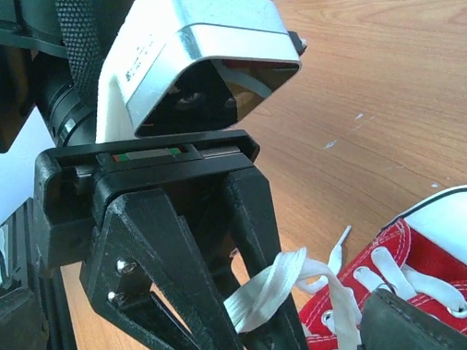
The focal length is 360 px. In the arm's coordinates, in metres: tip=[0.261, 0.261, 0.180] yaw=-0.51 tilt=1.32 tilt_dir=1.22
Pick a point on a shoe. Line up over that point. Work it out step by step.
Shoe: pixel (428, 257)
Spot straight below the gripper: (248, 347)
Offset right in the picture ≈ 0.065 m
Offset up in the picture ≈ 0.068 m
Picture right, in the arm's axes = (cos(yaw), sin(yaw)) = (cos(-0.51), sin(-0.51)) = (0.873, -0.488)
Picture up, in the arm's axes = (-sin(yaw), cos(yaw)) = (0.488, 0.873)
Move = offset right * picture right + offset up * picture up = 0.065 * (0.873, -0.488) + 0.068 * (0.488, 0.873) = (0.090, 0.028) m
Goal = tip + move = (0.261, 0.261) + (0.090, 0.028) = (0.351, 0.289) m
Length of the move = sqrt(0.090^2 + 0.028^2) = 0.094 m
Lined up already (within 0.02 m)? 0.094 >= 0.02, so no
